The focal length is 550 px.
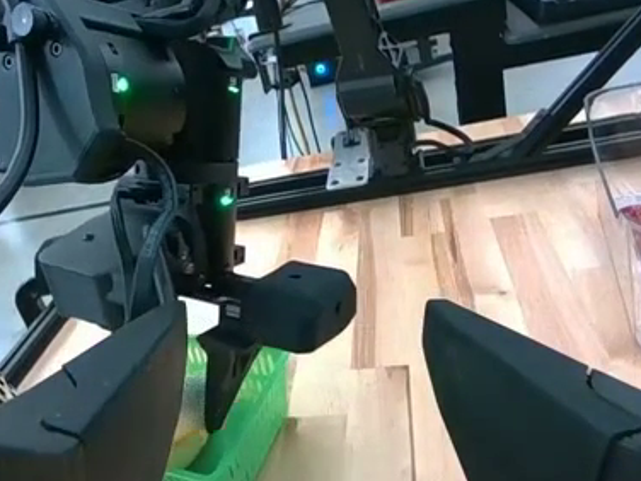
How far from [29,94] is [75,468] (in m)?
0.192

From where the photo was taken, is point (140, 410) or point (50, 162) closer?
point (140, 410)

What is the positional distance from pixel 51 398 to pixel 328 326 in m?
0.209

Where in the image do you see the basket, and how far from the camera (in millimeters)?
(227,440), 341 millimeters

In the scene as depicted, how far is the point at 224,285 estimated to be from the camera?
284 mm

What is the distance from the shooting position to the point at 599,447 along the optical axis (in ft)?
0.213

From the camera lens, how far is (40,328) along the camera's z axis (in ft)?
1.790

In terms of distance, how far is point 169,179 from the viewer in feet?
0.825

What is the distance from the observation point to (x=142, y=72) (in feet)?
0.718

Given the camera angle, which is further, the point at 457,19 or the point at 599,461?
the point at 457,19

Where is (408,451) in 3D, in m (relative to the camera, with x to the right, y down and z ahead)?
(0.054, 0.132, 0.357)

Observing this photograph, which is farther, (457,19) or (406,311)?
(457,19)

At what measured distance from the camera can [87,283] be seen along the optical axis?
0.795ft

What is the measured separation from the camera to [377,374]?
0.419 meters

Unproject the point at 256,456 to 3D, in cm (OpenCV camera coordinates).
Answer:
(-4.1, 13.7, 35.1)

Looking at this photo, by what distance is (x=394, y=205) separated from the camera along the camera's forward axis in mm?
638

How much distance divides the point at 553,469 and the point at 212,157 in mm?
230

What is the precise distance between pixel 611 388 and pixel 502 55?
941 millimetres
